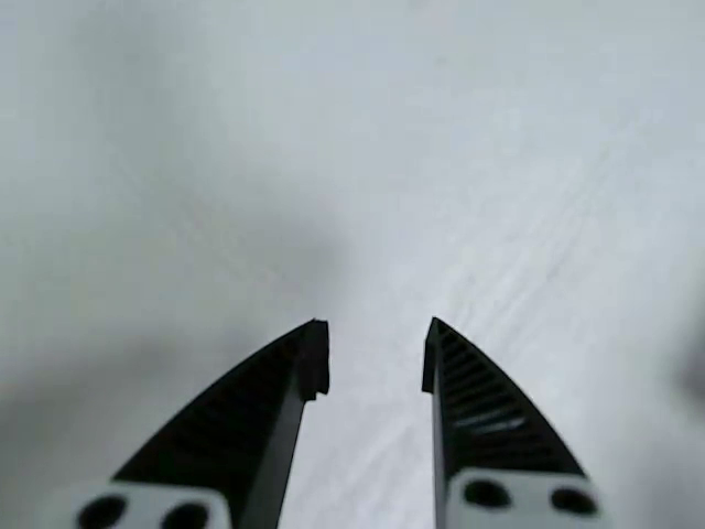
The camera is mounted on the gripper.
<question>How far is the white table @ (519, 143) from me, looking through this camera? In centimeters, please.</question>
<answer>20.9</answer>
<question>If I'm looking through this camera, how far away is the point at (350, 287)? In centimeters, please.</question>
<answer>18.1</answer>
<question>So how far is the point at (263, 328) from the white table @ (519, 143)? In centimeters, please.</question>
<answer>13.0</answer>
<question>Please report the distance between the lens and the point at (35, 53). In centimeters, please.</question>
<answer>19.6</answer>
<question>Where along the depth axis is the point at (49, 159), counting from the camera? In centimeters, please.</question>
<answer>18.3</answer>
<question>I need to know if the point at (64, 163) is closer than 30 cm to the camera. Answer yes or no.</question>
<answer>yes</answer>
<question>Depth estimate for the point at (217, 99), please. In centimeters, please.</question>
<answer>19.9</answer>
